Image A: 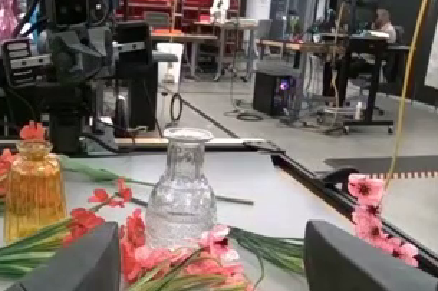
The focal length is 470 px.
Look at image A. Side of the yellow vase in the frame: left.
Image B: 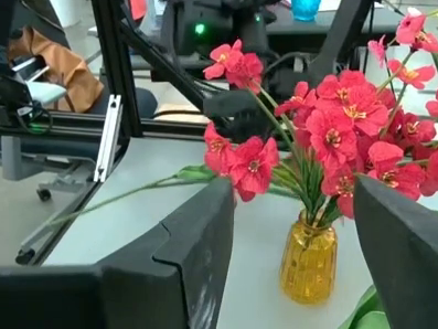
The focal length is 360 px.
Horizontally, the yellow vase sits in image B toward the right.
